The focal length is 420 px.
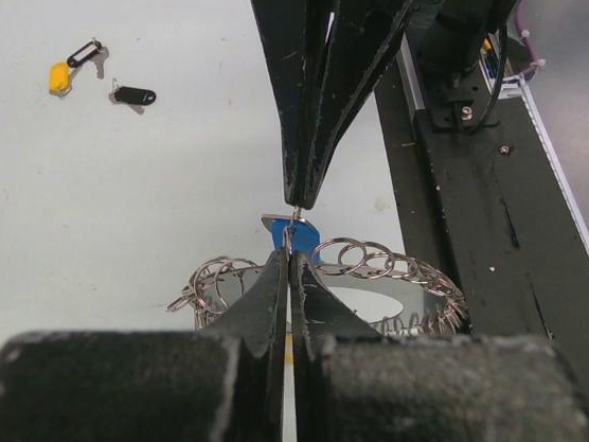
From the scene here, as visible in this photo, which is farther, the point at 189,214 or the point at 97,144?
the point at 97,144

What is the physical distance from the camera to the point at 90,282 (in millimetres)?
385

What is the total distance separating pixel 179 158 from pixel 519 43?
41.5 cm

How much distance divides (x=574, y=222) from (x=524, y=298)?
0.096m

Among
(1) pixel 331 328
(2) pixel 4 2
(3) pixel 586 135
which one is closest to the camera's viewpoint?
(1) pixel 331 328

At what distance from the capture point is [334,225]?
395 mm

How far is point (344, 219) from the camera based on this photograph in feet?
1.304

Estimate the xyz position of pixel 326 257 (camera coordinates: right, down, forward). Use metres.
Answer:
(0.030, 0.033, 0.383)

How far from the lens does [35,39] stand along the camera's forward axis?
521mm

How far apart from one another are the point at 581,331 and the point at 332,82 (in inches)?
13.18

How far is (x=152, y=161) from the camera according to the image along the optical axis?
1.439 ft

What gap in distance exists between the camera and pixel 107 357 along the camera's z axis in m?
0.034

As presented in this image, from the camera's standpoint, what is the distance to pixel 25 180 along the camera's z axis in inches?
17.15

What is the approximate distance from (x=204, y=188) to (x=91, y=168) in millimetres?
129

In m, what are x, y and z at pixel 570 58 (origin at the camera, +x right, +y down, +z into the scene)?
(0.320, -0.188, 0.471)

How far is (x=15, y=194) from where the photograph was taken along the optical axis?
1.408 feet

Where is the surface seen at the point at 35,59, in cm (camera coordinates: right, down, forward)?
(-32.3, -20.1, 50.6)

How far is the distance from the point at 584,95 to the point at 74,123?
569 millimetres

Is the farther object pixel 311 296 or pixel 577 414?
pixel 311 296

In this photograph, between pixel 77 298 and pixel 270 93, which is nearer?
pixel 77 298

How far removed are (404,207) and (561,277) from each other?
148 mm

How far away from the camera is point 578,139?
1.388 feet

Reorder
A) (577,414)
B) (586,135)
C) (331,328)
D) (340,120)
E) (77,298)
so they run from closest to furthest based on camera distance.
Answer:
(577,414), (331,328), (340,120), (77,298), (586,135)
